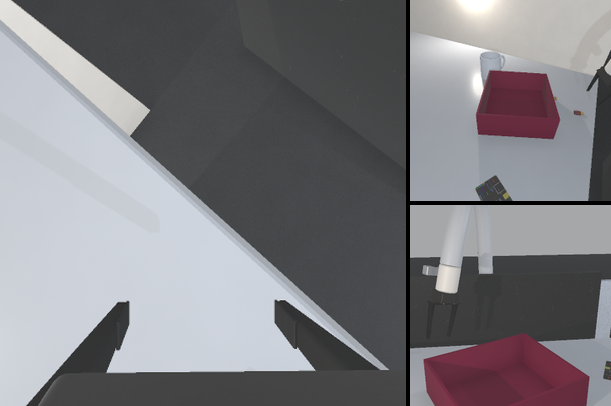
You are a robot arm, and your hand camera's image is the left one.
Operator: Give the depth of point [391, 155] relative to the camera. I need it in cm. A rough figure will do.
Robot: 73 cm
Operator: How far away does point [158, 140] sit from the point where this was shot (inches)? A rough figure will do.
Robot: 33 in
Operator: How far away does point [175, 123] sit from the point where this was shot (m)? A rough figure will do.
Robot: 0.83 m
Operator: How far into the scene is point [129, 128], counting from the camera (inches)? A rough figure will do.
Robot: 32 in
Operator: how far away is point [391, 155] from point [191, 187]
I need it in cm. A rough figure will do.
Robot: 41 cm
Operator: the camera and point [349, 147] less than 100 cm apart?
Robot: yes
